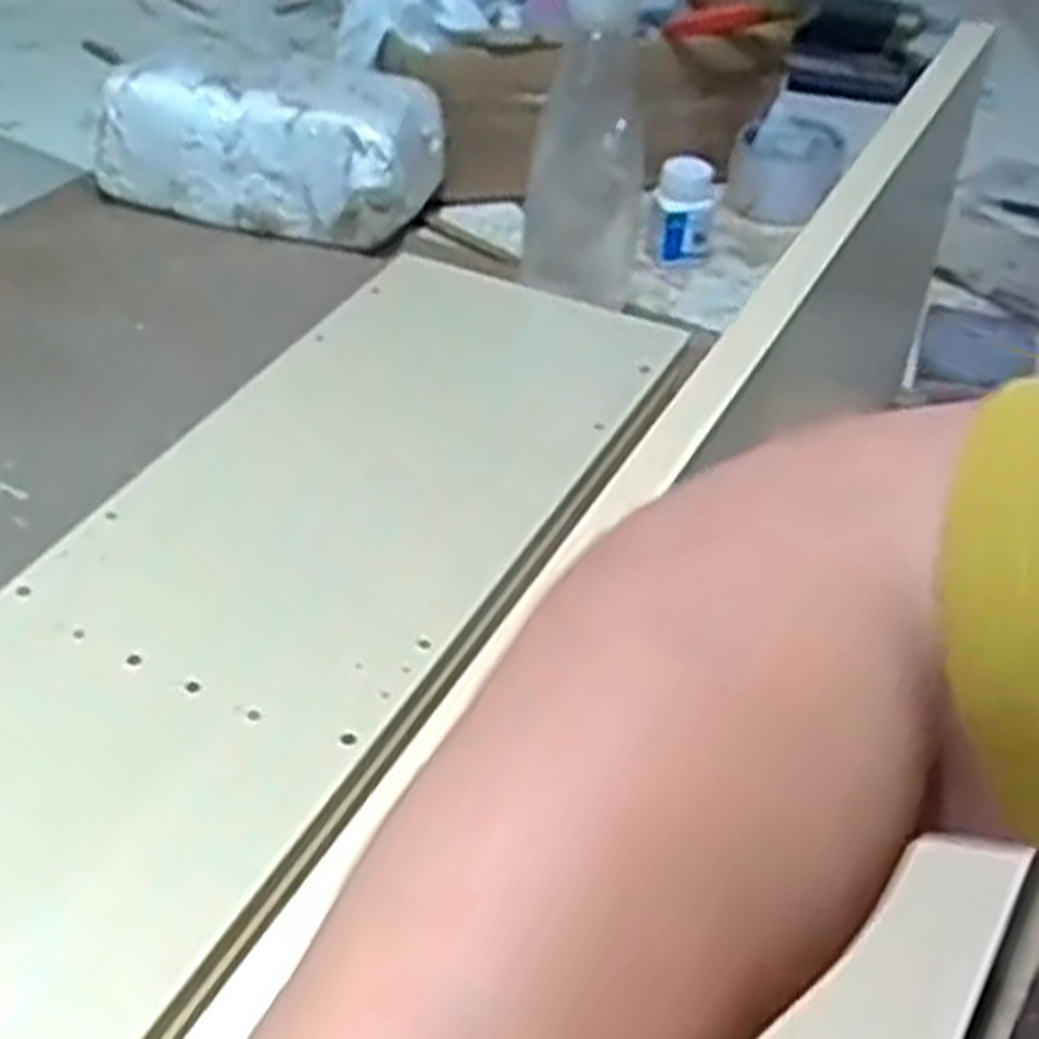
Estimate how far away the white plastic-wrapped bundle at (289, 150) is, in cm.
100.3
